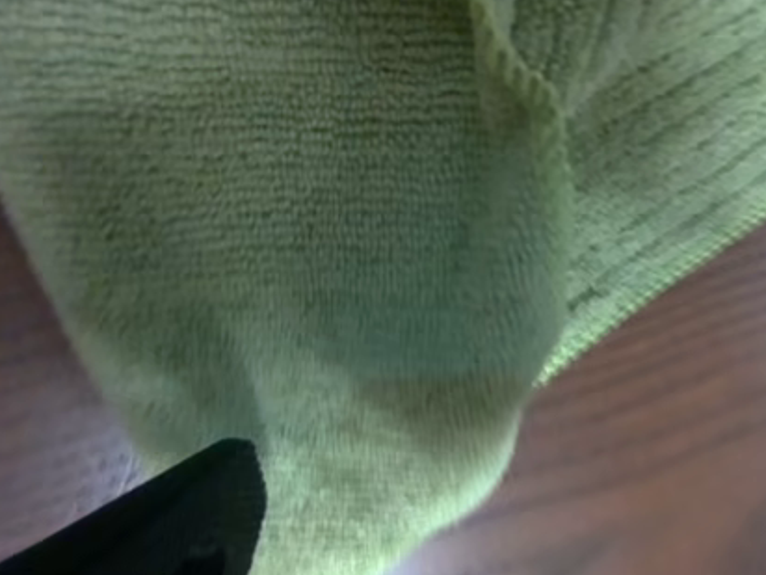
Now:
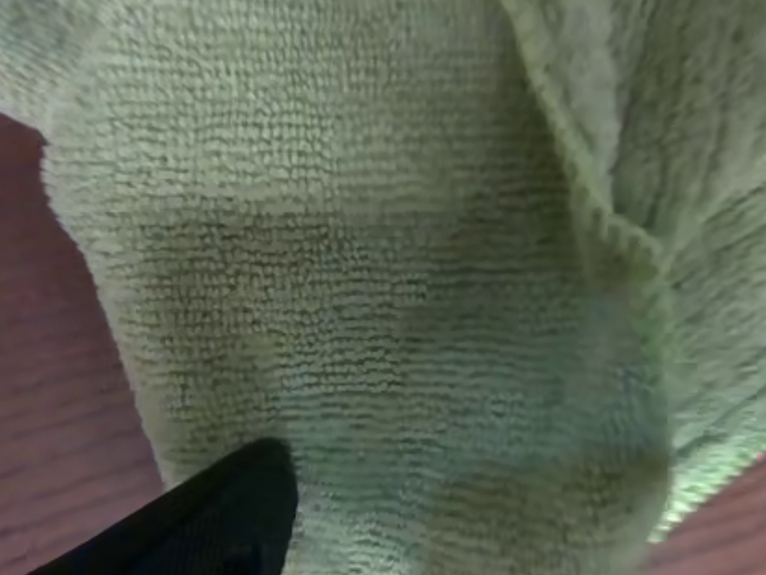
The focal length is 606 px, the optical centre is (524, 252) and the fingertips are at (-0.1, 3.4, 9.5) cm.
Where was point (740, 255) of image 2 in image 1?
[625, 130]
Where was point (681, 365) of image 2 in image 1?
[568, 228]
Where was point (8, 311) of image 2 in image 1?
out of view
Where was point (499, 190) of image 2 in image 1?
[403, 40]
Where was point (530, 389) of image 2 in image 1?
[437, 235]
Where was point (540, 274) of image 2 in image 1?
[443, 125]
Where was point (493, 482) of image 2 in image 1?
[405, 321]
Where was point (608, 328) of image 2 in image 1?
[510, 173]
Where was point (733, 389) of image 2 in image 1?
[613, 251]
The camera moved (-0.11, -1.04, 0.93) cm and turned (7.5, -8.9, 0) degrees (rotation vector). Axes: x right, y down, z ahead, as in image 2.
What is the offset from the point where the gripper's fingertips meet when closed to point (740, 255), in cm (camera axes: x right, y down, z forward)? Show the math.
Match in image 1: (625, 130)
Lens distortion: small
With the camera's turn undone = (625, 130) rotated by (-7.5, 8.9, 0) degrees = (722, 208)
Shift in y = 208 - 255 = -47 px
Pixels from centre = 208 - 252 = -44 px
Depth = (focal length · move down - pixels from centre · move ahead) / shift = (606 · (-1.04) - (-44) · 0.93) / (-47) = (-630.24 - (-40.92)) / (-47) = -589.32 / (-47) = 12.5 cm
Right of the camera = (x - centre x) · depth / focal length = (740 - 524) · 12.5 / 606 = 4.5 cm
Down from the camera = (y - centre y) · depth / focal length = (255 - 252) · 12.5 / 606 = 0.1 cm
From the fingertips = (right, down, depth) - fingertips = (4.5, 0.1, 12.5) - (-0.1, 3.4, 9.5) = (4.6, -3.3, 3.0) cm
If I closed now, would that point be between the fingertips? no
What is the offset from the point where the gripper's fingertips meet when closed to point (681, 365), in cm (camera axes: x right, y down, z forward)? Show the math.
Match in image 1: (568, 228)
Lens distortion: small
With the camera's turn undone = (568, 228) rotated by (-7.5, 8.9, 0) degrees = (665, 308)
Shift in y = 308 - 365 = -57 px
Pixels from centre = 308 - 252 = 56 px
Depth = (focal length · move down - pixels from centre · move ahead) / shift = (606 · (-1.04) - 56 · 0.93) / (-57) = (-630.24 - 52.08) / (-57) = -682.32 / (-57) = 12.0 cm
Right of the camera = (x - centre x) · depth / focal length = (681 - 524) · 12.0 / 606 = 3.1 cm
Down from the camera = (y - centre y) · depth / focal length = (365 - 252) · 12.0 / 606 = 2.2 cm
From the fingertips = (right, down, depth) - fingertips = (3.1, 2.2, 12.0) - (-0.1, 3.4, 9.5) = (3.2, -1.2, 2.5) cm
If I closed now, would that point be between the fingertips? no
